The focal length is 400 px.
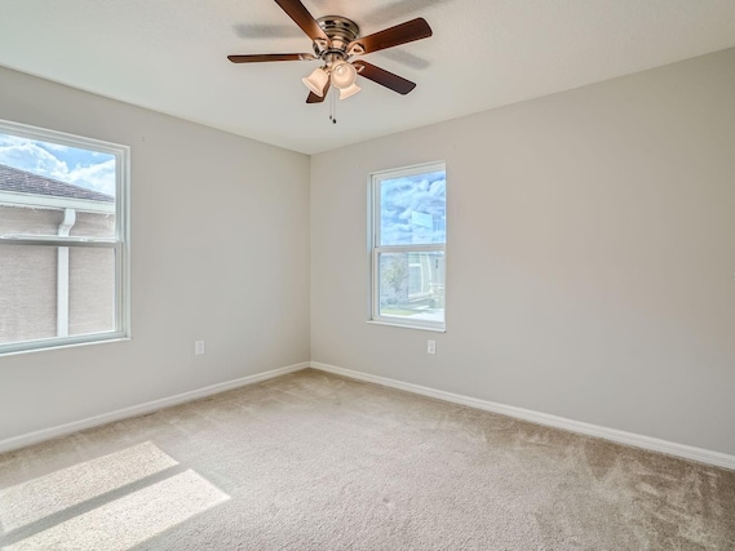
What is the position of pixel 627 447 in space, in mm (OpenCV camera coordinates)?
(1685, 1114, 2546)

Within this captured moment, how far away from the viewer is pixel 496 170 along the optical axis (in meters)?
3.13

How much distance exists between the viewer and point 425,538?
5.66 feet

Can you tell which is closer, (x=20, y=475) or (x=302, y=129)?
(x=20, y=475)

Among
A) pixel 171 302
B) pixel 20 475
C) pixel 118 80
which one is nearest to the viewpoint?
pixel 20 475

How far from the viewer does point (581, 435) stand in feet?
8.93

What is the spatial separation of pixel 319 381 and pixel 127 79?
2949mm

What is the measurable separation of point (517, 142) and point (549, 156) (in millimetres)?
276

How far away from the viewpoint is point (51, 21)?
2046mm

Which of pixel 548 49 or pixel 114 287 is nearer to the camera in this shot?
pixel 548 49

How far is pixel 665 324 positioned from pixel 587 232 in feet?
2.45

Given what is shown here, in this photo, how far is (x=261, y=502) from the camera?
1.99 metres

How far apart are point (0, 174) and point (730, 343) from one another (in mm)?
4592

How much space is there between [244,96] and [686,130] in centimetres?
291

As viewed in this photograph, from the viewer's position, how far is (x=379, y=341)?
3926 mm

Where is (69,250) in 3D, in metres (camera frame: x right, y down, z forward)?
(-2.14, -0.18, 2.86)

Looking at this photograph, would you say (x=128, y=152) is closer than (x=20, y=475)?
No

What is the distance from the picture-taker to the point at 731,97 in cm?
225

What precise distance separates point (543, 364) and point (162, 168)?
3385 mm

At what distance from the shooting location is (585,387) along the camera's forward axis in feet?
9.07

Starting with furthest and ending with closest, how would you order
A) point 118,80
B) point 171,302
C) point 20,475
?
point 171,302 → point 118,80 → point 20,475

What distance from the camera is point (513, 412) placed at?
10.1 ft

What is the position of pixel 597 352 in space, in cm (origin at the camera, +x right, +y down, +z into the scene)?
(159, 54, 271)
